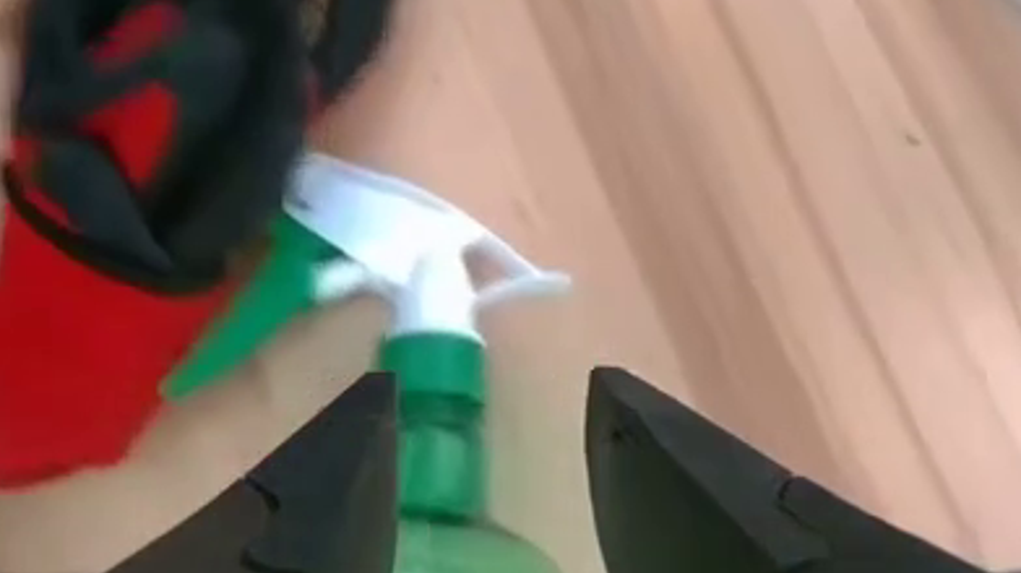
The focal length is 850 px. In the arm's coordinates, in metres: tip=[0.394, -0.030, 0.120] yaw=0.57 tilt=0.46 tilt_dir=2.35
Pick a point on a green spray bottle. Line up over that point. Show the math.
Green spray bottle: pixel (462, 563)
Spot straight below the gripper: (505, 369)
Error right in the picture ≈ -0.009 m
Error up in the picture ≈ -0.040 m
Picture right, in the arm's axes = (cos(yaw), sin(yaw)) = (cos(0.57), sin(0.57)) = (0.842, 0.540)
Picture up, in the arm's axes = (-sin(yaw), cos(yaw)) = (-0.540, 0.842)
Move = error right × picture right + error up × picture up = -0.009 × (0.842, 0.540) + (-0.040) × (-0.540, 0.842) = (0.014, -0.039) m
Target = tip + move = (0.394, -0.030) + (0.014, -0.039) = (0.408, -0.069) m
Length of the move = √(0.014² + (-0.039)²) = 0.041 m
Lined up already (within 0.02 m)? 0.041 ≥ 0.02, so no
